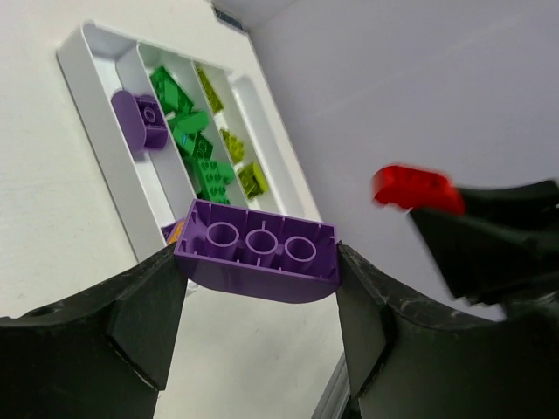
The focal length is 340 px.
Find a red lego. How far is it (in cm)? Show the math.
Pixel: (410, 188)
Edge pixels: (372, 182), (460, 196)
Size in the image = √((460 - 372)² + (196 - 182)²) = 89 px
Real size ≈ 6.0 cm
Depth = focal length · real size / size in the image = 340 · 6.0 / 89 = 22.9 cm
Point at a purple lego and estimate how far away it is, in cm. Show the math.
Pixel: (236, 250)
Edge pixels: (178, 239), (337, 269)
Size in the image = √((337 - 178)² + (269 - 239)²) = 162 px
Real size ≈ 6.3 cm
Depth = focal length · real size / size in the image = 340 · 6.3 / 162 = 13.2 cm
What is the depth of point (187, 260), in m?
0.128
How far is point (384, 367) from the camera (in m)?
0.080
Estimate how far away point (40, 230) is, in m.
0.262
